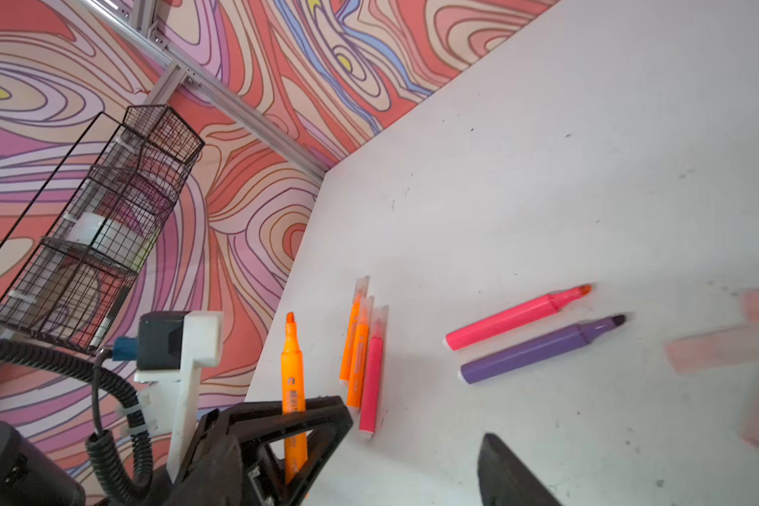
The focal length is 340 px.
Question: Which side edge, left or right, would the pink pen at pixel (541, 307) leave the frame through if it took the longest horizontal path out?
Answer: left

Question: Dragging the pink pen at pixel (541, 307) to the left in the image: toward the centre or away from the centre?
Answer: toward the centre

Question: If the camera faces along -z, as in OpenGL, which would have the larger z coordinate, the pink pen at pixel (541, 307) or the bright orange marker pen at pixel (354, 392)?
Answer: the pink pen

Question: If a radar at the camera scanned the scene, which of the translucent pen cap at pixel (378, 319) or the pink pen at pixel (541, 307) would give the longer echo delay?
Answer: the translucent pen cap

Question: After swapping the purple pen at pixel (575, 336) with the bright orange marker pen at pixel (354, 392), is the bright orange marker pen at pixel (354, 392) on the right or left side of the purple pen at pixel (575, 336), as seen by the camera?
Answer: right

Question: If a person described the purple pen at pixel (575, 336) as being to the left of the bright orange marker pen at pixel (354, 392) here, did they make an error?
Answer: yes

